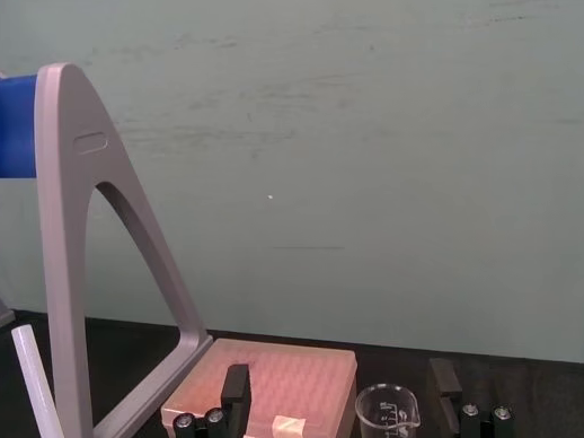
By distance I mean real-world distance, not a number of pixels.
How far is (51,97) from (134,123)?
0.483 m

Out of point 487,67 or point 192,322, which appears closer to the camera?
point 192,322

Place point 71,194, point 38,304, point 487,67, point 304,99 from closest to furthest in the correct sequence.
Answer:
1. point 71,194
2. point 487,67
3. point 304,99
4. point 38,304

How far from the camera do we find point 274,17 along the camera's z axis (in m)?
0.613

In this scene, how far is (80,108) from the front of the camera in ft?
0.976

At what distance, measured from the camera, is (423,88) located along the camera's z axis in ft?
1.916

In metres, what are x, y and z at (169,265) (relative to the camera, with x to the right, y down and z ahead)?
(-0.104, 0.040, 0.385)

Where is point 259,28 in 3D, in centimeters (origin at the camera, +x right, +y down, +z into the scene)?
(-4.5, -26.7, 62.5)

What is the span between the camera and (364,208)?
2.187 ft

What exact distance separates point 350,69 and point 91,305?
693 mm

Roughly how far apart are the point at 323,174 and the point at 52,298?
0.440 metres

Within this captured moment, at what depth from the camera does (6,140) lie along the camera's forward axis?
311 mm

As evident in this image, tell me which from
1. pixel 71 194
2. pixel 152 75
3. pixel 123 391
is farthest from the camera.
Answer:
pixel 152 75

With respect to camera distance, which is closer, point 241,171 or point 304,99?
point 304,99

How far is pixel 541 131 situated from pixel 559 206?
10.5cm

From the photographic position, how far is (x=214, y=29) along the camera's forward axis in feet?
2.122

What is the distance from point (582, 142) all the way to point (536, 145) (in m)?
0.054

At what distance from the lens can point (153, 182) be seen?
0.773m

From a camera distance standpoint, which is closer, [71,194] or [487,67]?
[71,194]

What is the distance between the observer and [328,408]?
0.278 metres

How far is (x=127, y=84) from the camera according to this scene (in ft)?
2.376

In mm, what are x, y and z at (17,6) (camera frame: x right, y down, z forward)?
(-447, -347, 740)

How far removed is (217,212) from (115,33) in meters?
0.320
